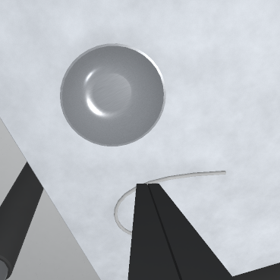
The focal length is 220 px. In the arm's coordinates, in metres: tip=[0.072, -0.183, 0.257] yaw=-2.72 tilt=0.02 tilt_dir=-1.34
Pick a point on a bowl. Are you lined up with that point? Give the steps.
Bowl: pixel (112, 95)
Going straight down, the gripper lands at: (117, 90)
Error right in the picture ≈ -0.007 m
Error up in the picture ≈ -0.008 m
Picture right, in the arm's axes = (cos(yaw), sin(yaw)) = (cos(-2.72), sin(-2.72)) = (-0.912, -0.409)
Picture up, in the arm's axes = (-sin(yaw), cos(yaw)) = (0.409, -0.912)
Move = error right · picture right + error up · picture up = -0.007 · (-0.912, -0.409) + (-0.008) · (0.409, -0.912) = (0.003, 0.010) m
New position = tip + move = (0.072, -0.183) + (0.003, 0.010) = (0.075, -0.173) m
Length of the move = √(0.003² + 0.010²) = 0.010 m
Lined up (within 0.02 m)? 0.010 < 0.02, so yes
